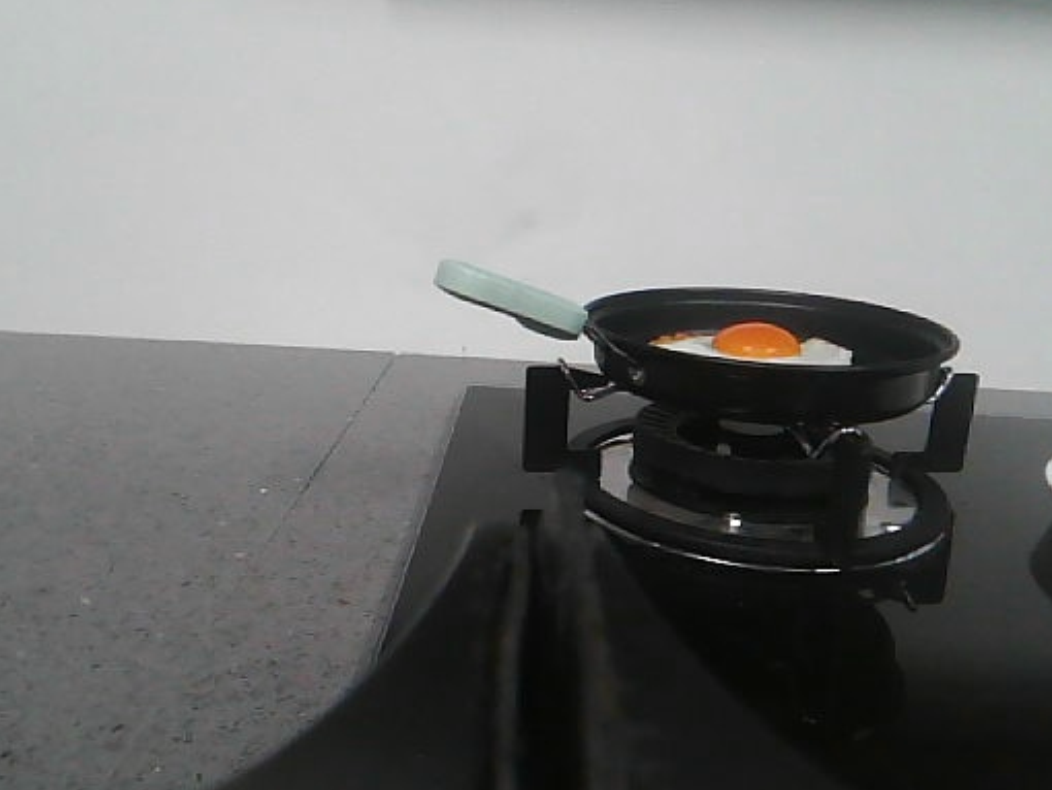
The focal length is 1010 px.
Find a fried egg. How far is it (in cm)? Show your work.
Location: (755, 343)
Edges: (665, 336), (844, 348)
Size in pixels = sqrt((844 - 665)**2 + (348 - 336)**2) = 179 px
Real size ~ 8.5 cm
Distance = focal length * real size / size in pixels = 1010 * 8.5 / 179 = 48.0 cm
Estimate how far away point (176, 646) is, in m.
0.331
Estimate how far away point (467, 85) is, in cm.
70.1
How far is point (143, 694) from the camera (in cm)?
30.4
